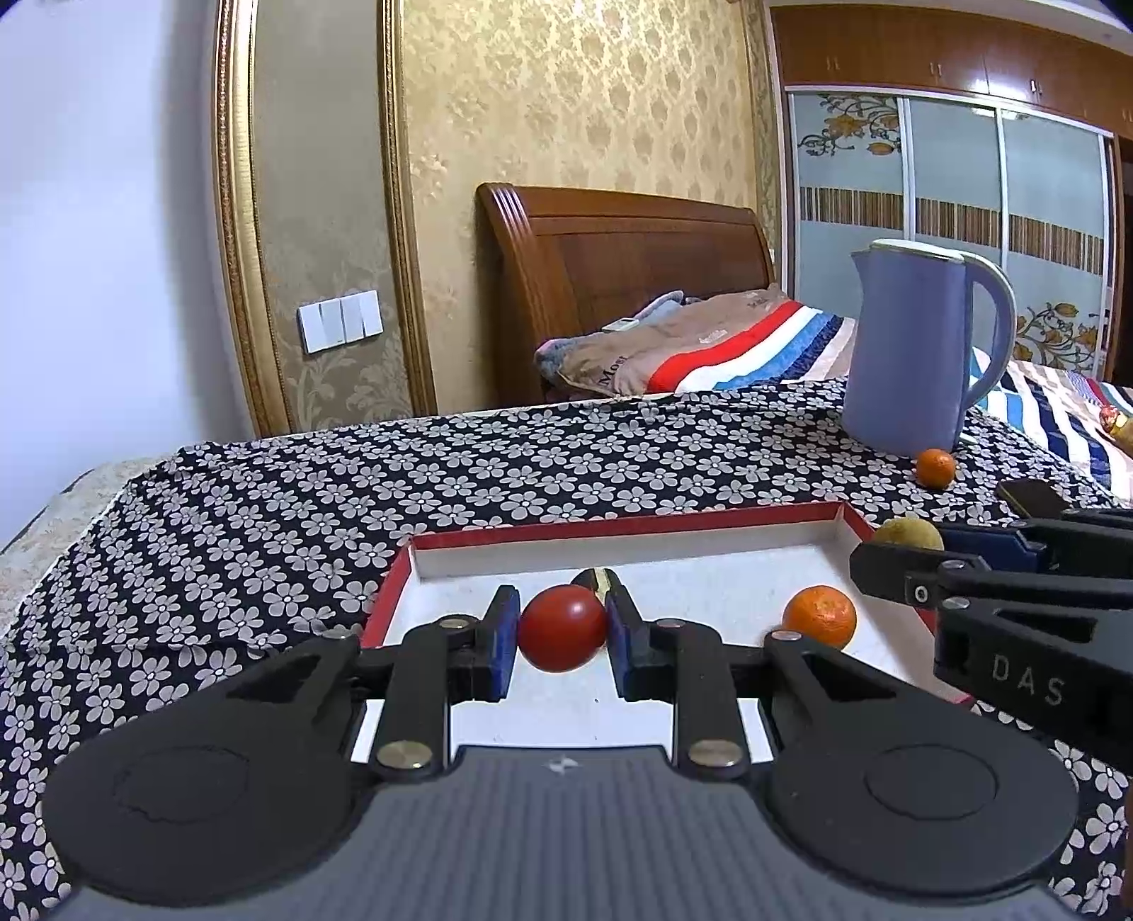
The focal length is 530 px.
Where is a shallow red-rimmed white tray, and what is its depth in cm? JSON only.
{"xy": [726, 570], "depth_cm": 34.8}
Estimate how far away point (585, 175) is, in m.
1.446
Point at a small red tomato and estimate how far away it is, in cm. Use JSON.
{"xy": [564, 618], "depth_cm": 12.8}
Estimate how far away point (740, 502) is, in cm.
43.7
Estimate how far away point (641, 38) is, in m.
1.471
